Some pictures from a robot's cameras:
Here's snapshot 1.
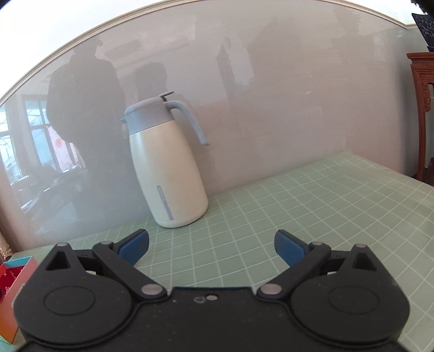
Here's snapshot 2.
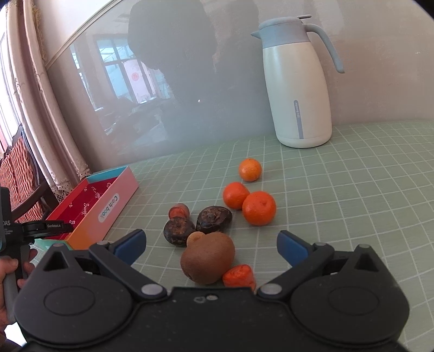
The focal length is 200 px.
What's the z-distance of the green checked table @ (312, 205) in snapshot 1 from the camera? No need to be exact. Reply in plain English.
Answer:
Somewhere near 14 inches.
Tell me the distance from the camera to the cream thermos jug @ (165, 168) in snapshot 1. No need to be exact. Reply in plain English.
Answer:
Roughly 15 inches from the viewpoint.
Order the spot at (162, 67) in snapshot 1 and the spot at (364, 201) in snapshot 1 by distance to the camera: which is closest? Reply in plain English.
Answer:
That would be the spot at (364, 201) in snapshot 1.
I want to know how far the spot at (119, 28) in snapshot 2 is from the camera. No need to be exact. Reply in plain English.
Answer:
Looks like 17 inches.
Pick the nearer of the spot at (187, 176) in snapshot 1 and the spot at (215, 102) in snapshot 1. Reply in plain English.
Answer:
Pretty sure it's the spot at (187, 176) in snapshot 1.
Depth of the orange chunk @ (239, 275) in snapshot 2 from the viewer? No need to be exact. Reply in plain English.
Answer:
About 7 inches from the camera.
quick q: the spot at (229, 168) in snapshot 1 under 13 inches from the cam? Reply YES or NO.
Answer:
NO
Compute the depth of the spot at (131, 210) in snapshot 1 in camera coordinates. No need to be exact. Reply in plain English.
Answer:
I'd estimate 21 inches.
